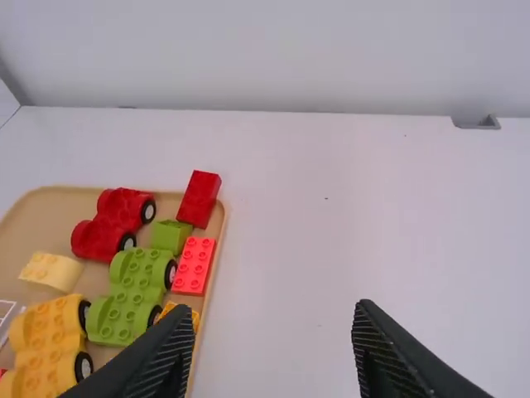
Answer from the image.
(1) I'm curious how long the pale yellow block is.
Solution: 52mm
(2) What is the distance between the pale yellow block near (x=52, y=270) and the wooden tray near (x=29, y=225), measured point to point?
Solution: 101mm
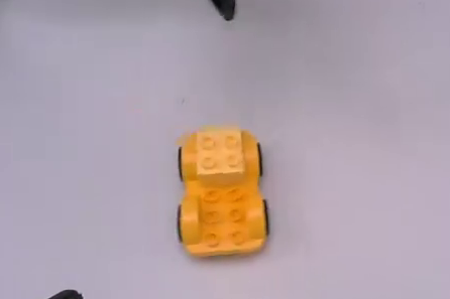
(3) I'm curious how long the car is.
Solution: 89mm
(4) What is the distance between the car near (x=223, y=222) and the lighter yellow brick near (x=219, y=156), measured point to point?
Solution: 45mm
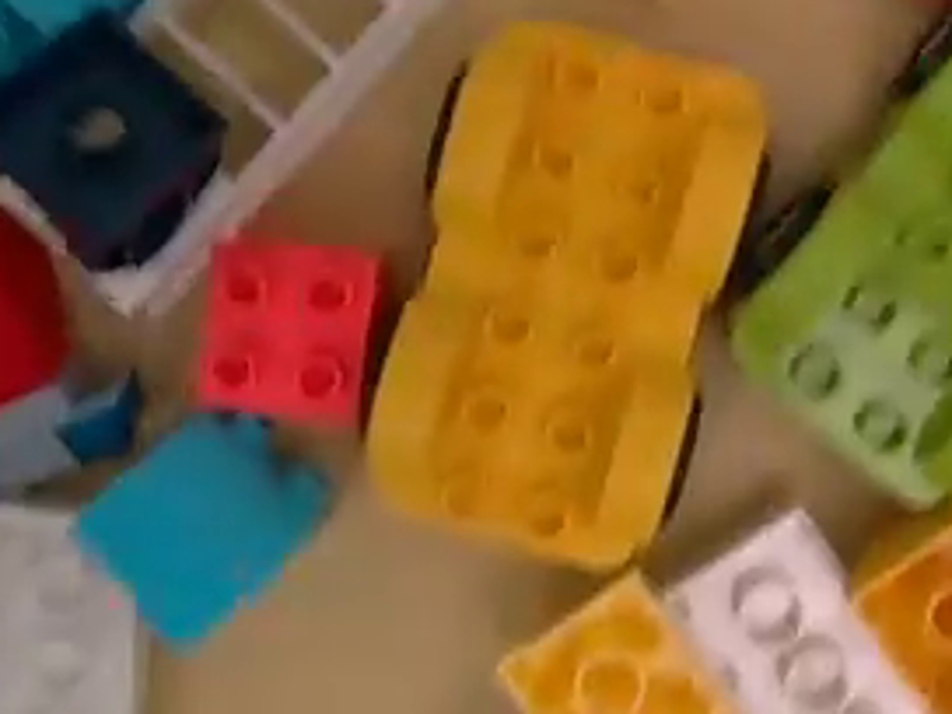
(5) I'm curious how long the yellow car is.
Solution: 96mm
(6) What is the distance between the yellow car near (x=582, y=176) and the white brick near (x=820, y=687), measured point to point?
Solution: 111mm
